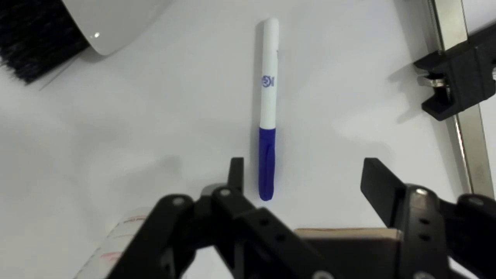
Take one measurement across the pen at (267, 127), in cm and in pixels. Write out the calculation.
Real size ≈ 13.6 cm
Endpoints: (265, 200), (271, 18)
Apparent size = √((271 - 265)² + (200 - 18)²) = 182 px
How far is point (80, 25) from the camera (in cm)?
15.6
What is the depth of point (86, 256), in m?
0.254
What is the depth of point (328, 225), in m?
0.254
